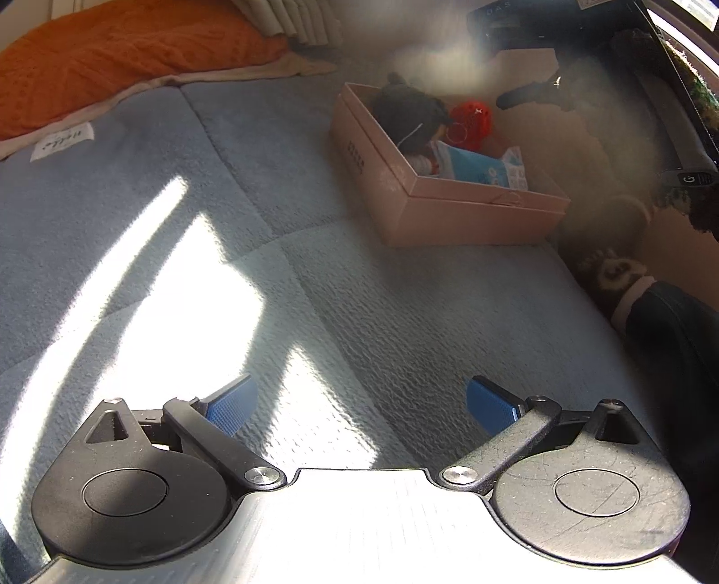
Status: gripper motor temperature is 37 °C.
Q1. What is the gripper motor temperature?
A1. 37 °C.

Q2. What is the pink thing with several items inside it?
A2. It is an open box.

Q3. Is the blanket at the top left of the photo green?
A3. No, it's orange.

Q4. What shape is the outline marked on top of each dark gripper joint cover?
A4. Round, like a circle or oval.

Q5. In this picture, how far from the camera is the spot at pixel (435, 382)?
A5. 19.6 centimetres

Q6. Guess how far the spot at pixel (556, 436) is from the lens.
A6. 8.1 centimetres

